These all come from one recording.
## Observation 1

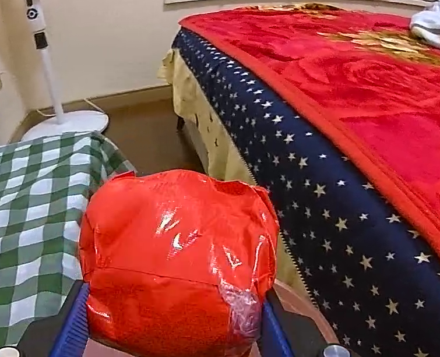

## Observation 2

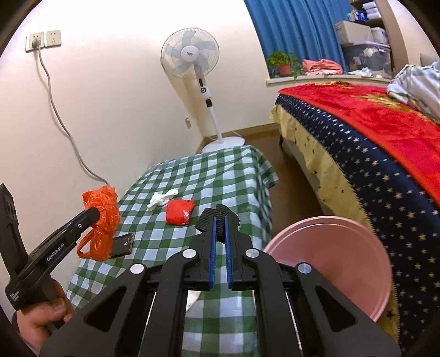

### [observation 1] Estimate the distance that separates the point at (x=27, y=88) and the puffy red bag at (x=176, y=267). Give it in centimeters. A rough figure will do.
About 169 cm, straight-line.

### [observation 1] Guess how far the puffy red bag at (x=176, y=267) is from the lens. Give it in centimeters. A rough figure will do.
10 cm from the camera.

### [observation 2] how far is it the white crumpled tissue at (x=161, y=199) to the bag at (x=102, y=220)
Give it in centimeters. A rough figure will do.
I get 28 cm.

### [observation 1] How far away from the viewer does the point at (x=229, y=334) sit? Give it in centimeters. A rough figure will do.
Looks like 10 cm.

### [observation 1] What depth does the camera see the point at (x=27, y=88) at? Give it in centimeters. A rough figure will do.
It's 147 cm away.

